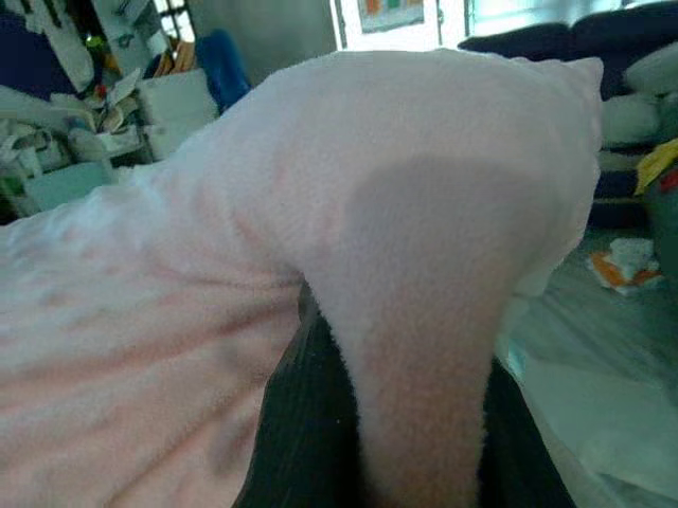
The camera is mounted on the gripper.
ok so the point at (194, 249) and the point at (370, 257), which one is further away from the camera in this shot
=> Out of the point at (194, 249) and the point at (370, 257), the one further from the camera is the point at (194, 249).
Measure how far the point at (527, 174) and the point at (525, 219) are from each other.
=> The 3D distance between the point at (527, 174) and the point at (525, 219) comes to 1.0 centimetres.
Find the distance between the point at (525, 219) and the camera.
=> The distance from the camera to the point at (525, 219) is 6.9 centimetres.
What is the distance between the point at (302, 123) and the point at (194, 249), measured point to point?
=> distance from the point at (302, 123) to the point at (194, 249) is roughly 4.8 centimetres
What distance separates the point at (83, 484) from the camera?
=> In camera coordinates, the point at (83, 484) has a depth of 8.9 centimetres.
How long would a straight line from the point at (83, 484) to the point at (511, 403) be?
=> The estimated distance from the point at (511, 403) to the point at (83, 484) is 8.6 centimetres.
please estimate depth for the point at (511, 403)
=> Along the camera's viewing axis, the point at (511, 403) is 6.1 centimetres out.
